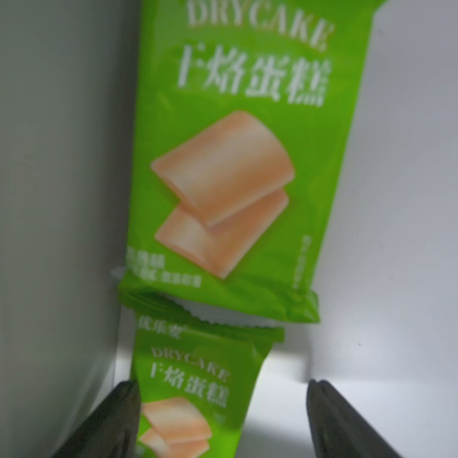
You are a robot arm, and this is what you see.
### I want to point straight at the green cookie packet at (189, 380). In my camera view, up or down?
up

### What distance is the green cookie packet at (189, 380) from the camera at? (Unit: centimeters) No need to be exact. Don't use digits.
eight centimetres

